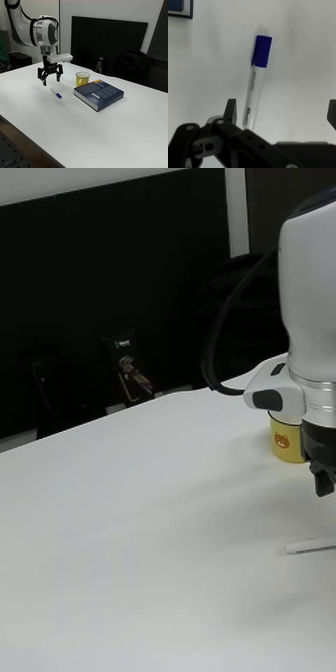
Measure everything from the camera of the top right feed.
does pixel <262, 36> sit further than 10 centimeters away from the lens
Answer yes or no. Yes.
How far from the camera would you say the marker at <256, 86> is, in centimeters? 21.6 centimeters.
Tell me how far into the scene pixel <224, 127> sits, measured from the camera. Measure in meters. 0.109 meters.
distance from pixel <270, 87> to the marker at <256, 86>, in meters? 0.023 meters.
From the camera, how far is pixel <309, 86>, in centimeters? 23.1 centimeters.
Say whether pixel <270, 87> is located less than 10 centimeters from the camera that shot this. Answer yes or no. No.
